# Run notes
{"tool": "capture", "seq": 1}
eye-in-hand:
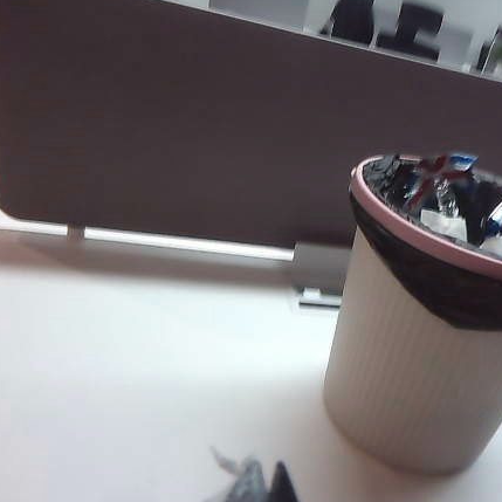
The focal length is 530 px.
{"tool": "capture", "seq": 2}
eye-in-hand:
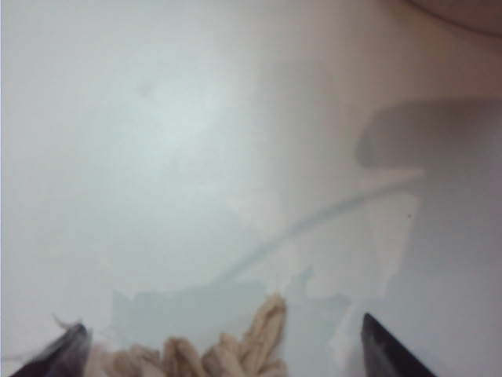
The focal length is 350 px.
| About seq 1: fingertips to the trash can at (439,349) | 15 in |
